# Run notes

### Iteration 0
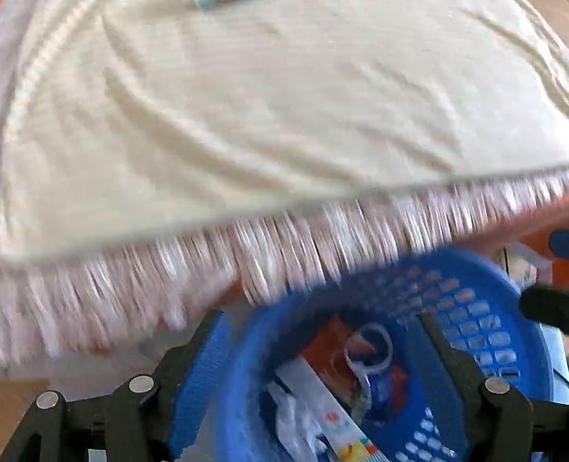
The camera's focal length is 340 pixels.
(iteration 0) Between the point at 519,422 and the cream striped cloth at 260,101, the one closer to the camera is the point at 519,422.

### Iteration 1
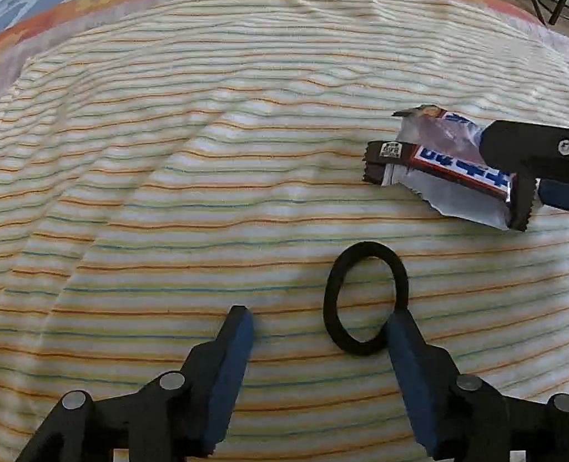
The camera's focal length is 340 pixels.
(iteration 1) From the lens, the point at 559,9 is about 89.3 cm away.
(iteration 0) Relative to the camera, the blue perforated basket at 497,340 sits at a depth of 23.7 cm.
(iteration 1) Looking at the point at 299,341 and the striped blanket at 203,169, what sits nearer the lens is the point at 299,341.
